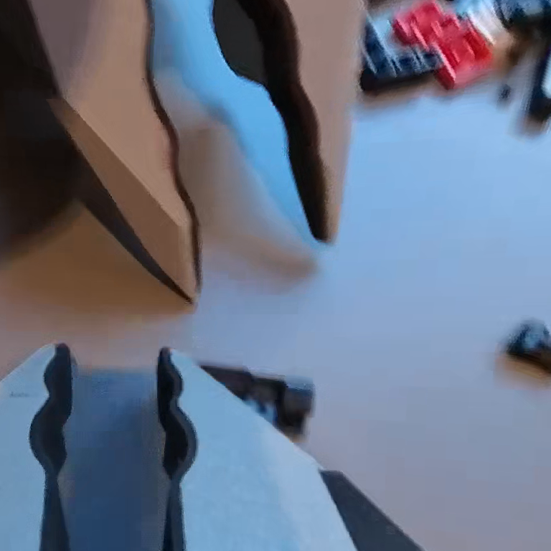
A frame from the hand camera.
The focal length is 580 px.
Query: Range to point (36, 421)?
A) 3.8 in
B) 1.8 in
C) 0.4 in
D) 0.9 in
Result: A
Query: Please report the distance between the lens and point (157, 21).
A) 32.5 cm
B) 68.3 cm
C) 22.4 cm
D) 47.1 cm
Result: C
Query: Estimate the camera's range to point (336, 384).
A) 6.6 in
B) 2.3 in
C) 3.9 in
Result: A
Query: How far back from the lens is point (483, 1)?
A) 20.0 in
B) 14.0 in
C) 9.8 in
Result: C
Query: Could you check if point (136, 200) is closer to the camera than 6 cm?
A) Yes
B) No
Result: B
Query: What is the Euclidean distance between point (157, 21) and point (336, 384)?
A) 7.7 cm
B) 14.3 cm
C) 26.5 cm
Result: B
